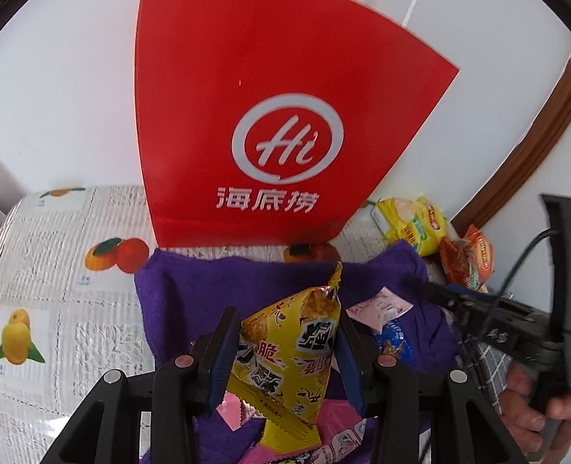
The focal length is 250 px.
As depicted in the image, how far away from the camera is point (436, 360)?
0.241 meters

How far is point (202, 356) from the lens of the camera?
0.074 m

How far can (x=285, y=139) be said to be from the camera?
174 millimetres

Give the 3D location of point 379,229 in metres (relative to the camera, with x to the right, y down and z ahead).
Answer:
(0.158, -0.006, 0.401)

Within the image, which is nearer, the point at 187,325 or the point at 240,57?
the point at 240,57

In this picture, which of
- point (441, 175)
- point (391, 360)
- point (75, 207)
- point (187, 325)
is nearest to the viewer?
point (391, 360)

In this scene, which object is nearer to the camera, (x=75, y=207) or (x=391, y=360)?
(x=391, y=360)

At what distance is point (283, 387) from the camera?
9.3 cm

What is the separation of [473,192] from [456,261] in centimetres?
29.3

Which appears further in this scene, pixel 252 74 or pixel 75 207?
pixel 75 207

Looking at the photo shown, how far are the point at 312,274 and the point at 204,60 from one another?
0.221 meters

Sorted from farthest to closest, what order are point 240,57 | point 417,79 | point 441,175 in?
point 441,175
point 417,79
point 240,57

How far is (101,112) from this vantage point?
210 mm

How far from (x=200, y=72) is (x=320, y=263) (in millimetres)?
215

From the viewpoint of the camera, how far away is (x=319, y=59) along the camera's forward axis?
126 mm

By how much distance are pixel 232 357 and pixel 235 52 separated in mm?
157

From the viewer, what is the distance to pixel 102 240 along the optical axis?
0.789 ft

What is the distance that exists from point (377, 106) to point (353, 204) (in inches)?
4.73

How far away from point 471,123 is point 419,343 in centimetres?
38.2

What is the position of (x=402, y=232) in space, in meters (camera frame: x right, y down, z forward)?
(0.180, -0.002, 0.353)

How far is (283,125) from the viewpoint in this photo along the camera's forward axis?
16.4cm

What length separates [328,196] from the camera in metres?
0.241

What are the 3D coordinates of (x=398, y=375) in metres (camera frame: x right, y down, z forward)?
(0.035, 0.044, 0.063)
